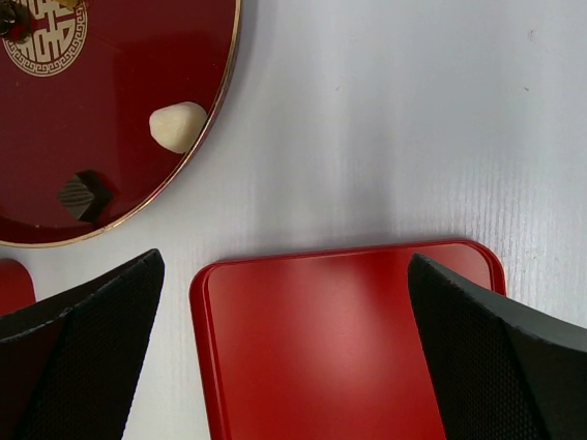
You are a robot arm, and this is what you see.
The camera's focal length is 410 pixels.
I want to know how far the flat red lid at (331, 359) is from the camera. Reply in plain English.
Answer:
The range from the camera to the flat red lid at (331, 359) is 0.252 m.
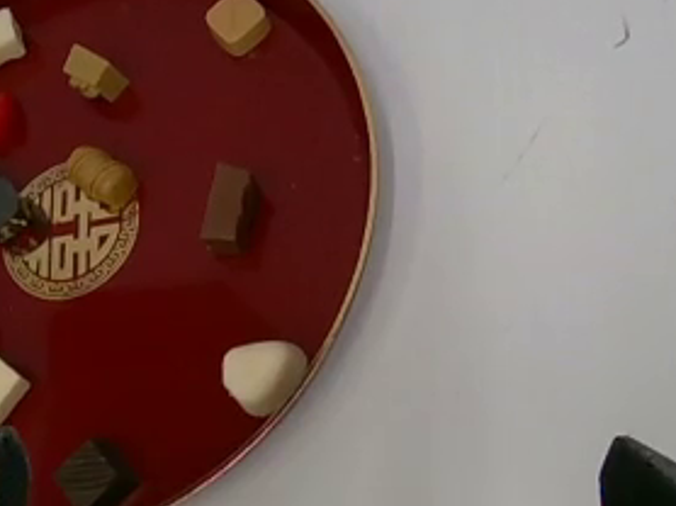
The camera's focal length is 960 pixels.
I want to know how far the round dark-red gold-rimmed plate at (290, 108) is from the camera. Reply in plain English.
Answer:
The range from the camera to the round dark-red gold-rimmed plate at (290, 108) is 0.436 m.
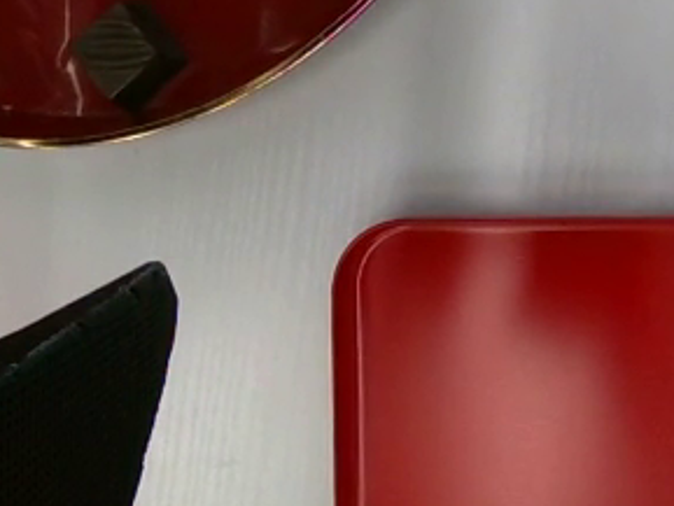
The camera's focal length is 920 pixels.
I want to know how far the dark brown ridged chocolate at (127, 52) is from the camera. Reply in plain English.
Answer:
The range from the camera to the dark brown ridged chocolate at (127, 52) is 0.285 m.
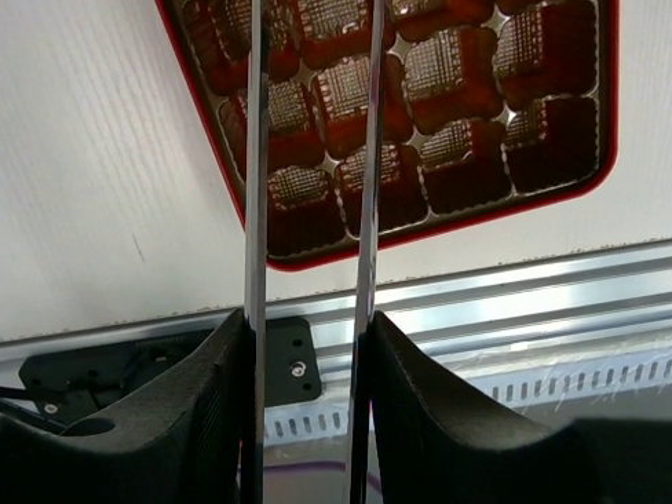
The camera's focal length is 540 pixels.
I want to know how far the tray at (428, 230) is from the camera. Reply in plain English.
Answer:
The range from the camera to the tray at (428, 230) is 0.273 m.
